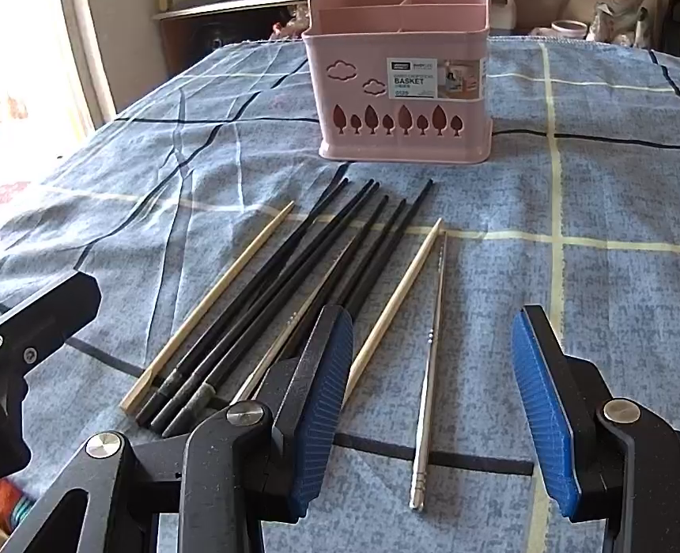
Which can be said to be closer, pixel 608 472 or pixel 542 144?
pixel 608 472

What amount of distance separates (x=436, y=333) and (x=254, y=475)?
0.609ft

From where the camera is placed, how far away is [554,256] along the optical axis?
27.6 cm

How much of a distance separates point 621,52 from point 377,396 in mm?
596

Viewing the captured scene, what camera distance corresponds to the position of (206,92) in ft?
1.986

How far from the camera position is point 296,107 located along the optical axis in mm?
507

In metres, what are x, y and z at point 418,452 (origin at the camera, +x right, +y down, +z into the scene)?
(0.031, 0.077, 0.202)

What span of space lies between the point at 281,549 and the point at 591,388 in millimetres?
152

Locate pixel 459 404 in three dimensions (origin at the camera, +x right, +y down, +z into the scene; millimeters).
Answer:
(53, 61, 217)

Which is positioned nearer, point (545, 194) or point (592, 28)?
point (545, 194)

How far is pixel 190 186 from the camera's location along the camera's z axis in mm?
409

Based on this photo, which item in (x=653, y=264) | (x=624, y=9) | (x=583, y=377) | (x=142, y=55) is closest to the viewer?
(x=583, y=377)

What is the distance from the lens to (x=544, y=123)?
1.337ft

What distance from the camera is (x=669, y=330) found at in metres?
0.217

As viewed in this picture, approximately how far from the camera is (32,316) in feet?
0.438

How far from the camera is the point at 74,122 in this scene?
1.541m

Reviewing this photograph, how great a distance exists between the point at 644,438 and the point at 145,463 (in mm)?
85

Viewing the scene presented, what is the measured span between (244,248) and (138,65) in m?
1.517

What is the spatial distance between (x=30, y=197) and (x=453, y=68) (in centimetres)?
45.1

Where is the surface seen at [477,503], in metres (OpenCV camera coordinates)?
(0.052, 0.095, 0.179)

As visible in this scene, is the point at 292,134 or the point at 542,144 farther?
the point at 292,134

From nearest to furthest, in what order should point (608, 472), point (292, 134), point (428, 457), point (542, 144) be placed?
point (608, 472)
point (428, 457)
point (542, 144)
point (292, 134)

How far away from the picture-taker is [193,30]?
163.2 centimetres
